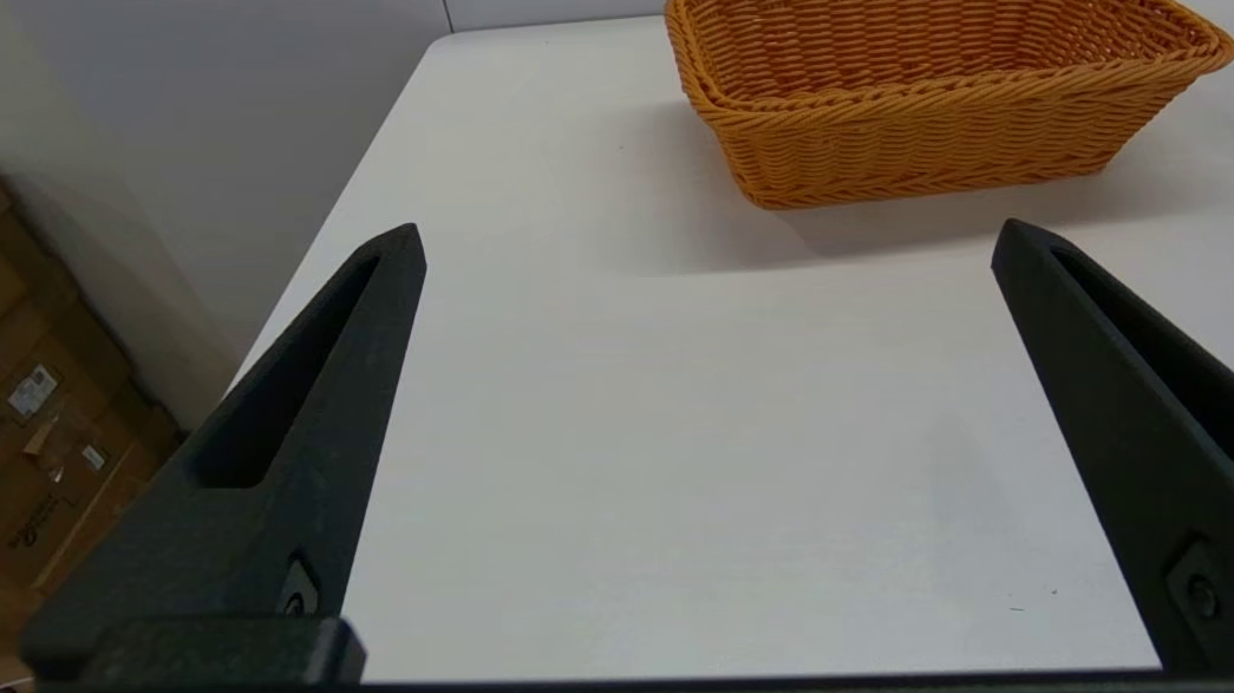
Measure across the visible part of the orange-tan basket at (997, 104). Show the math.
Real size ≈ 28.9 cm
Edge pixels: (691, 102), (1233, 41)
Size in pixels = √((1233 - 691)² + (102 - 41)²) = 545 px
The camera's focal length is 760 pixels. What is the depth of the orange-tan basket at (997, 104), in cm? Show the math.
Depth = focal length × real size / size in pixels = 760 × 28.9 / 545 = 40.3 cm
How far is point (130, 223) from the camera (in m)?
0.870
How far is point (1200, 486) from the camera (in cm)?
7.6
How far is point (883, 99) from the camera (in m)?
0.383
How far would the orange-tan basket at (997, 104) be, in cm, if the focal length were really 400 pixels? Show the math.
Depth = focal length × real size / size in pixels = 400 × 28.9 / 545 = 21.2 cm
